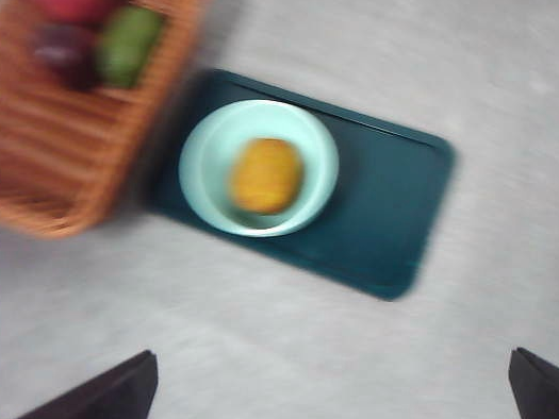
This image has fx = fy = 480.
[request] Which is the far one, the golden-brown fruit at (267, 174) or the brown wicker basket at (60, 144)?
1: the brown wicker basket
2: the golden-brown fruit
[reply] 1
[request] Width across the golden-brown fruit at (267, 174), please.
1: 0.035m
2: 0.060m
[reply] 2
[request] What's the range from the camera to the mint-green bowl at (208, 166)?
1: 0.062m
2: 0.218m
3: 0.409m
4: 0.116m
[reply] 3
